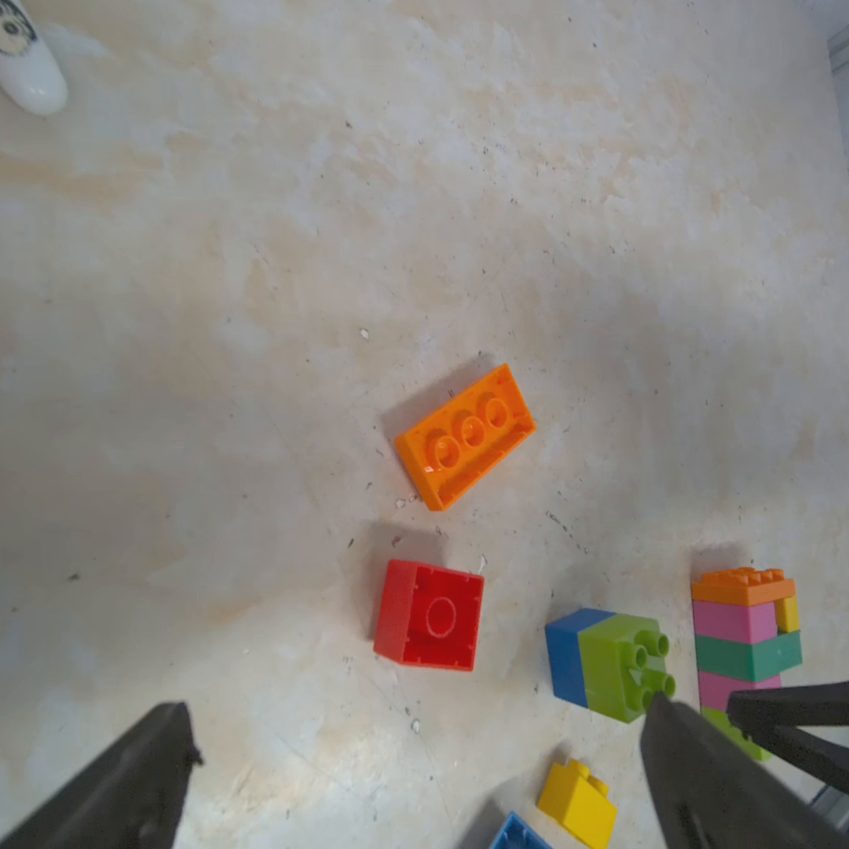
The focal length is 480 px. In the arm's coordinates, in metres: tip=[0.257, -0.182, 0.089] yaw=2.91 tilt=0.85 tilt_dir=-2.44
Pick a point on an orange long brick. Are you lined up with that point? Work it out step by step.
Orange long brick: pixel (463, 433)
Where the gripper would land if it went straight down: (278, 647)
Error right in the picture ≈ 0.066 m
Error up in the picture ≈ 0.071 m
Picture right, in the arm's axes = (cos(yaw), sin(yaw)) = (cos(2.91), sin(2.91)) = (-0.973, 0.230)
Picture up, in the arm's axes = (-sin(yaw), cos(yaw)) = (-0.230, -0.973)
Move = error right × picture right + error up × picture up = 0.066 × (-0.973, 0.230) + 0.071 × (-0.230, -0.973) = (-0.081, -0.054) m
Target = tip + move = (0.257, -0.182) + (-0.081, -0.054) = (0.176, -0.236) m
Length of the move = √((-0.081)² + (-0.054)²) = 0.097 m
Lined up (within 0.02 m)? 0.097 ≥ 0.02, so no
